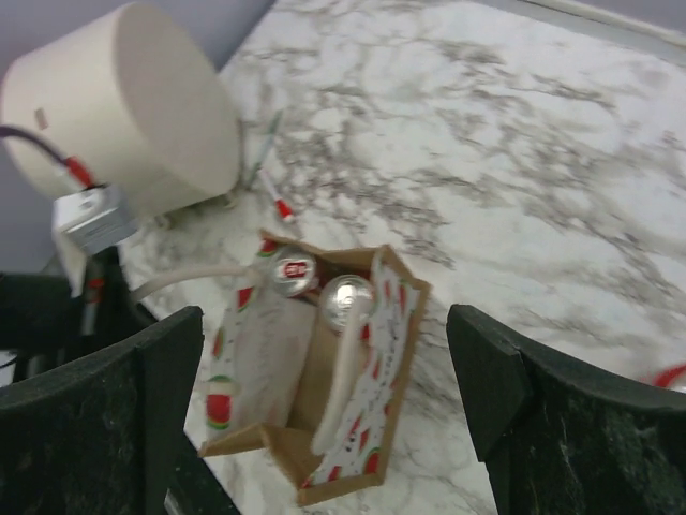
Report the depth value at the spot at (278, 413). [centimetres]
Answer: Its depth is about 46.3 centimetres.
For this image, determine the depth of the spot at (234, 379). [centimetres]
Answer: I'd say 39.8 centimetres.
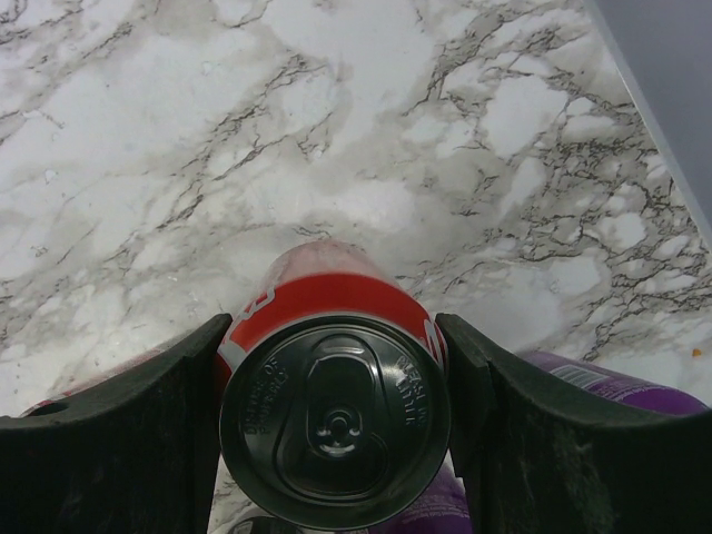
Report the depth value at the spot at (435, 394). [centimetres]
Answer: Its depth is about 10.5 centimetres.
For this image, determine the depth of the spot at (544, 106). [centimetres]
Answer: I'd say 26.1 centimetres.
